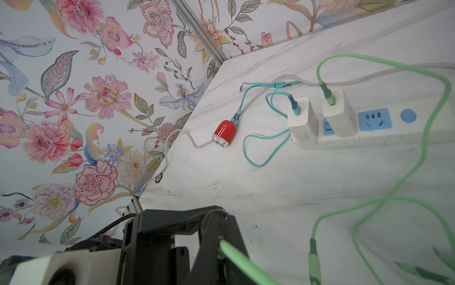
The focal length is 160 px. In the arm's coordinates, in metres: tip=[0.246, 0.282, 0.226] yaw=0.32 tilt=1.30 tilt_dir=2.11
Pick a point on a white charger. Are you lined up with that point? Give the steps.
White charger: pixel (338, 116)
Spot straight below the gripper: (223, 227)
Error right in the picture ~ 0.102 m
Error up in the picture ~ 0.141 m
Picture right, in the arm's axes = (cos(yaw), sin(yaw)) = (cos(0.32), sin(0.32)) = (0.949, 0.315)
Picture up, in the arm's axes = (-sin(yaw), cos(yaw)) = (-0.315, 0.949)
Move = error right * picture right + error up * picture up = 0.102 * (0.949, 0.315) + 0.141 * (-0.315, 0.949) = (0.052, 0.166) m
New position = tip + move = (0.246, 0.282) + (0.052, 0.166) = (0.298, 0.448) m
Length of the move = sqrt(0.052**2 + 0.166**2) = 0.174 m
Lined up (within 0.02 m)? 0.174 >= 0.02, so no
